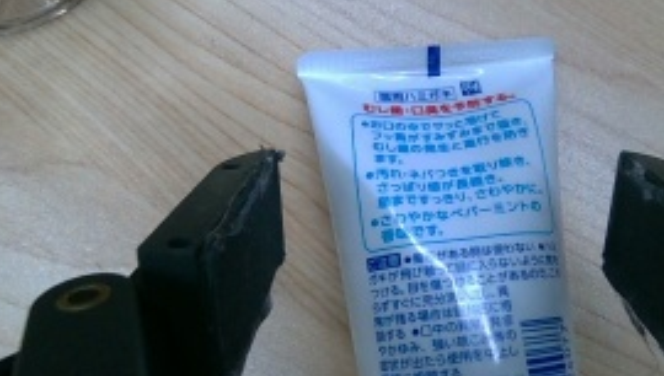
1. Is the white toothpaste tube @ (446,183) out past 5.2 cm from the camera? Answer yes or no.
yes
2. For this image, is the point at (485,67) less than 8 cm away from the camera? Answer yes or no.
no
